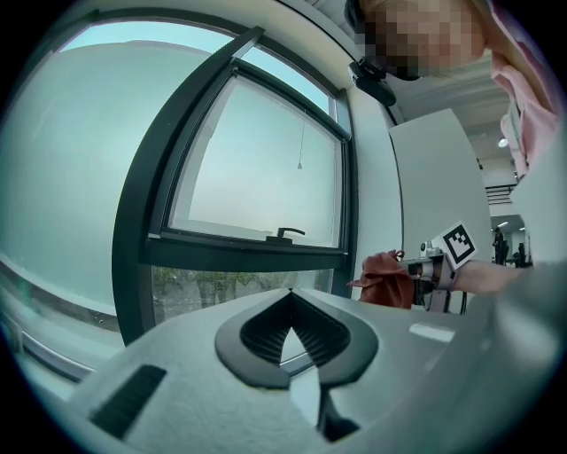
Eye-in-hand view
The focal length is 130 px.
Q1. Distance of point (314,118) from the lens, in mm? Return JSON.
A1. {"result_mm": 675}

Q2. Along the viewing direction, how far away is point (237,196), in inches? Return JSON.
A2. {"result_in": 18.6}

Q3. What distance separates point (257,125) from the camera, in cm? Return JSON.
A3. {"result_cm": 52.0}

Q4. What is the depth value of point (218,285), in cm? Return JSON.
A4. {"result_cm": 42.4}

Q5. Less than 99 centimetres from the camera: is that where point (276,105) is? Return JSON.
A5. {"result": true}

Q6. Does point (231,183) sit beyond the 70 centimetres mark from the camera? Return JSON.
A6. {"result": false}

